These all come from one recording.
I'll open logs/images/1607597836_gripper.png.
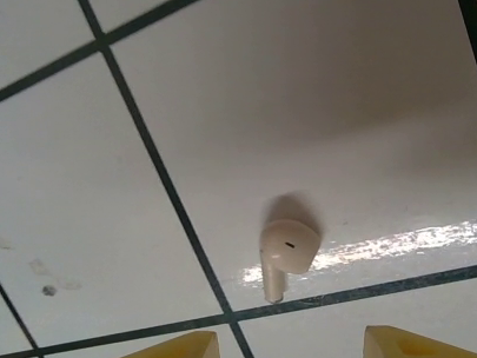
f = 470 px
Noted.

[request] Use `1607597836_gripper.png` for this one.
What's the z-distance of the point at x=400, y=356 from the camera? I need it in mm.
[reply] 73
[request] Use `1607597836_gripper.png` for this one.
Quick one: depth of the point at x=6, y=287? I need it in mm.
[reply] 203
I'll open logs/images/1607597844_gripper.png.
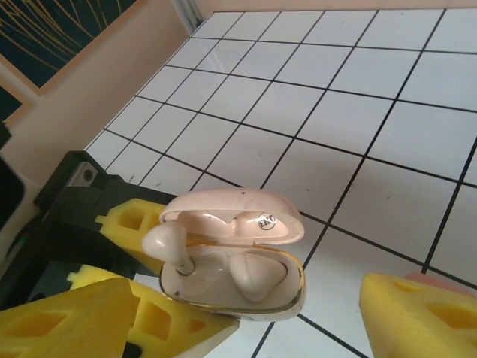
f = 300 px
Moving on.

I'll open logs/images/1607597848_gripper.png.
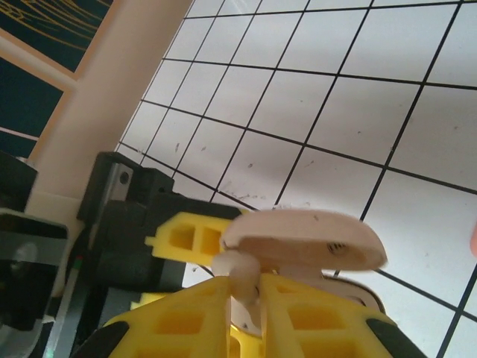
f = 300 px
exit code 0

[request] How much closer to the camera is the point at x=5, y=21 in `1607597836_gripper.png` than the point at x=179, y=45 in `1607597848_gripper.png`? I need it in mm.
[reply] 453
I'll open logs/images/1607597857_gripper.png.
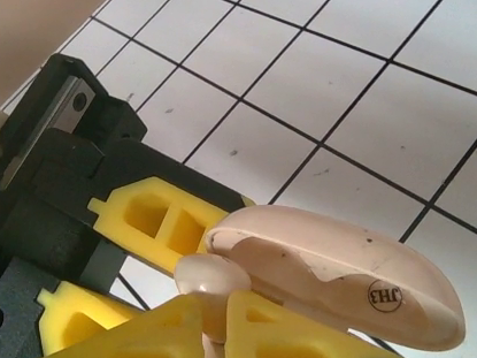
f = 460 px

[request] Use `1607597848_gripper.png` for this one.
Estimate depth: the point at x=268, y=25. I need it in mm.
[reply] 477
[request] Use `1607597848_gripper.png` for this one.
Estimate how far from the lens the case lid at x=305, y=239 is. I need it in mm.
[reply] 90
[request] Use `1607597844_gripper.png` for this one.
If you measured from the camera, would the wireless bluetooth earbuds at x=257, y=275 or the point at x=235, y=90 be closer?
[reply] wireless bluetooth earbuds at x=257, y=275
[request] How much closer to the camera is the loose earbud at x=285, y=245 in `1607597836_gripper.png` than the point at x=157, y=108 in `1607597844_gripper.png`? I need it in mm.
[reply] 454
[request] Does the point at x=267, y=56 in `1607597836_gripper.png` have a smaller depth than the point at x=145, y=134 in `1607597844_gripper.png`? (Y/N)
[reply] Y
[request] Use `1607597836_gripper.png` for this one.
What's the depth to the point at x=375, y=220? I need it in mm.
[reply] 133
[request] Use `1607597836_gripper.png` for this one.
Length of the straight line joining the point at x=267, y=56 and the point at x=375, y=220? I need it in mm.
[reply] 56
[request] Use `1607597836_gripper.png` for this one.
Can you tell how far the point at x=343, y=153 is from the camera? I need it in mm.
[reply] 130
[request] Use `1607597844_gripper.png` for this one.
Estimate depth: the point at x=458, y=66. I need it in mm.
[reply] 388
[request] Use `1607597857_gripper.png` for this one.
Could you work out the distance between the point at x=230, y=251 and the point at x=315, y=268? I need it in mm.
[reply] 19
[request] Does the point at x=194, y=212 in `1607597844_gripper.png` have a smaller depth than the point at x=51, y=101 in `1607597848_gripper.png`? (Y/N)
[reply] Y
